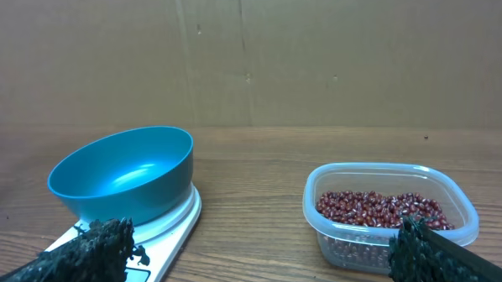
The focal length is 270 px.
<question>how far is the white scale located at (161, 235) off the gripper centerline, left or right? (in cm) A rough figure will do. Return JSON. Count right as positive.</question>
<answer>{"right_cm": -12}</answer>
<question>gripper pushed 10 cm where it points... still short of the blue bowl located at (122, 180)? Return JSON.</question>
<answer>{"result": true}</answer>
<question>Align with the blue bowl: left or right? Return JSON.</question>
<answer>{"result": "left"}</answer>
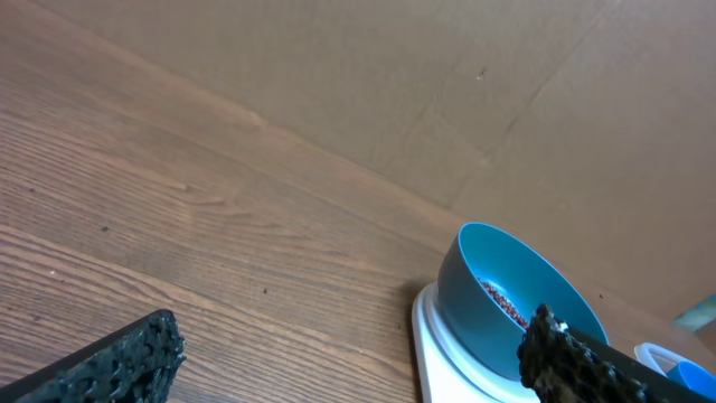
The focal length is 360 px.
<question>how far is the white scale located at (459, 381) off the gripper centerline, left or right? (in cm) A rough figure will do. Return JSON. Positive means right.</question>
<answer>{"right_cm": 9}</answer>
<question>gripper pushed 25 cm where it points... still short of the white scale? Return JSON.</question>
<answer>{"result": false}</answer>
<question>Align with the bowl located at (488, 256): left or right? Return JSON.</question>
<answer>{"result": "right"}</answer>
